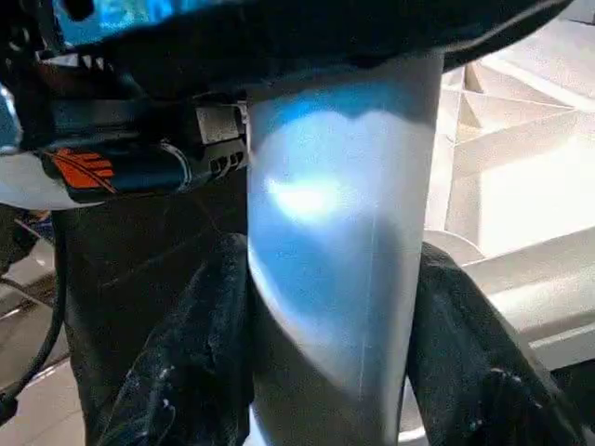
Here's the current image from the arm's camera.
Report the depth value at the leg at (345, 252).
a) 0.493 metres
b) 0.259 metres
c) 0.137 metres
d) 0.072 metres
d
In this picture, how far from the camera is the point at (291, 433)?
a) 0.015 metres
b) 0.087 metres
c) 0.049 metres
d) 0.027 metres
b
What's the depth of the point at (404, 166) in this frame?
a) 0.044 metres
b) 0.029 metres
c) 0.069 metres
c
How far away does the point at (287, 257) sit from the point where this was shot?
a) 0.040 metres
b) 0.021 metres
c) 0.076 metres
c
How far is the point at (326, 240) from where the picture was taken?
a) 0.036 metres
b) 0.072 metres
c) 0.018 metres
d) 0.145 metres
b
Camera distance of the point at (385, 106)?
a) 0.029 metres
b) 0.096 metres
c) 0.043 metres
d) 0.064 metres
d
